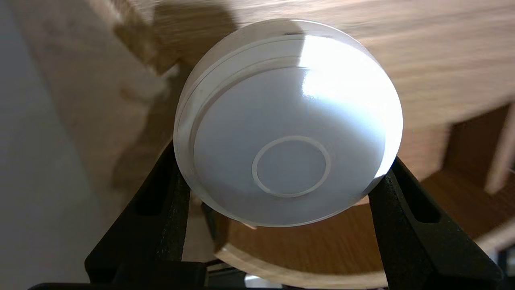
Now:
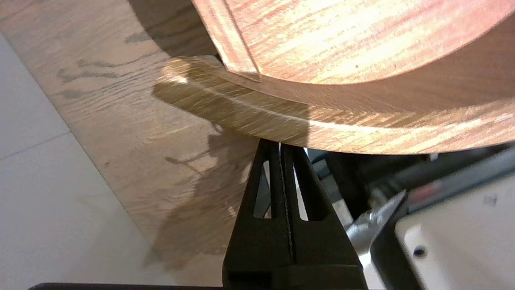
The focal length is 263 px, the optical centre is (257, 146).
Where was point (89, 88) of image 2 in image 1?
[77, 46]
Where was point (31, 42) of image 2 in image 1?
out of view
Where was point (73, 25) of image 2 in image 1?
out of view
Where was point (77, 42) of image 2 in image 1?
out of view
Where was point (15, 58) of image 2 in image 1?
out of view
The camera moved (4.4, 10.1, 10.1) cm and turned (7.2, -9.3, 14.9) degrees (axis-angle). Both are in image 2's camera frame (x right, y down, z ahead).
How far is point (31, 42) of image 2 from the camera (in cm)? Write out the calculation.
In image 1: out of view, so can't triangulate
Depth ≈ 66.8 cm
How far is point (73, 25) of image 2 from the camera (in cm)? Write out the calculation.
In image 1: out of view, so can't triangulate
Depth ≈ 65.7 cm
